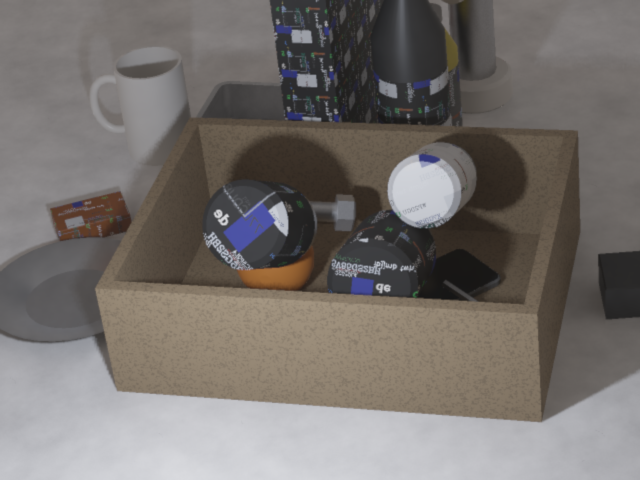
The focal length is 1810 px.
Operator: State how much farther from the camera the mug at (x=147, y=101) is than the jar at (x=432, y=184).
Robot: About 0.30 m
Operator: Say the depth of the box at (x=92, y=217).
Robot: About 1.92 m
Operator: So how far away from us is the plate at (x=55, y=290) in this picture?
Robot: About 1.84 m
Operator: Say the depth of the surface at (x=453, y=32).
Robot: About 2.03 m
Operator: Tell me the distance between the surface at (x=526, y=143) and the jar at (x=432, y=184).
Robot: About 0.15 m
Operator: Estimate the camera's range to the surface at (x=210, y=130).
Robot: About 1.86 m
